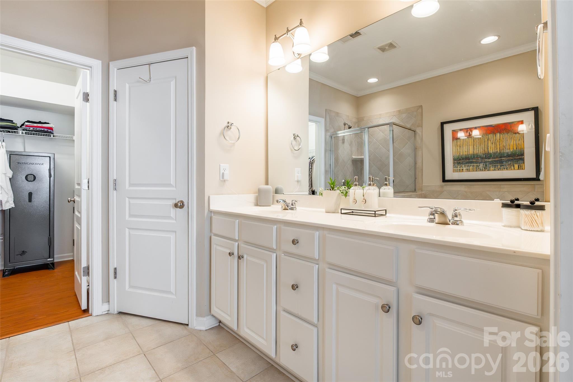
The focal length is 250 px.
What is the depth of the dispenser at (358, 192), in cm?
153.5
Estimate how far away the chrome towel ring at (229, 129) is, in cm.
200.8
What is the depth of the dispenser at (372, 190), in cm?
147.2
